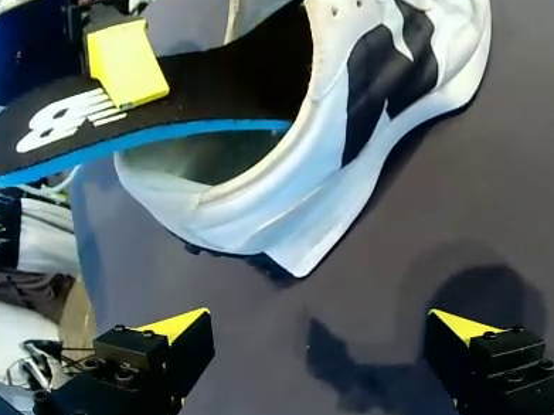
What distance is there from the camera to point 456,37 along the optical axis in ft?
0.412

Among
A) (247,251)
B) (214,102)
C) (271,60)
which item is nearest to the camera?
(214,102)

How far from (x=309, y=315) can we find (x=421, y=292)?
72 mm

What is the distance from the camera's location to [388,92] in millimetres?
123

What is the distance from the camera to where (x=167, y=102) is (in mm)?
98

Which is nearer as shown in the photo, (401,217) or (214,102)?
(214,102)

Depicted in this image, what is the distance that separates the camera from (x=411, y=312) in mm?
148

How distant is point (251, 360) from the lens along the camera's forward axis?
195 mm

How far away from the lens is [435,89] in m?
0.141

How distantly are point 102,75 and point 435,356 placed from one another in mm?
166

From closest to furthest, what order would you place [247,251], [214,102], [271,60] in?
[214,102] < [271,60] < [247,251]

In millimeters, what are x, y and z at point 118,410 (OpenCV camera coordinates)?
(-37, 44, 48)

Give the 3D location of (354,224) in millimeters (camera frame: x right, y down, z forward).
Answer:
(48, 11, 180)

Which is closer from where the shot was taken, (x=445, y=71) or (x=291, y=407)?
(x=445, y=71)

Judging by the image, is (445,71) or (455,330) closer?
(455,330)

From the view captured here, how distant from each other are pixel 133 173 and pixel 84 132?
0.040 metres

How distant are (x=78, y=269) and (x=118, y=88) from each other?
62.59 inches

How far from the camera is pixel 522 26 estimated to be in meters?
0.141

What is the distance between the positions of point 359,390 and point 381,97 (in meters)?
0.164

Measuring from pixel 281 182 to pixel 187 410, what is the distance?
229mm

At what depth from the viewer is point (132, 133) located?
0.281 ft

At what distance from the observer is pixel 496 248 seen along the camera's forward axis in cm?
13.1

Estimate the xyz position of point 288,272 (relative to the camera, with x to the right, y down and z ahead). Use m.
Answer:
(0.007, 0.044, 0.197)
